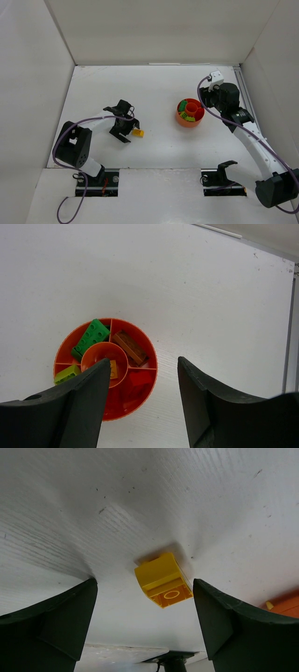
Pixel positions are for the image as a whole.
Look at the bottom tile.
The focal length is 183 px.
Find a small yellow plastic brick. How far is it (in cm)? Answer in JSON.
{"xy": [163, 581], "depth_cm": 13.5}
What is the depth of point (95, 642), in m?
0.284
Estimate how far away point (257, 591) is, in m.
0.252
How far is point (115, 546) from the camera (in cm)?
12.0
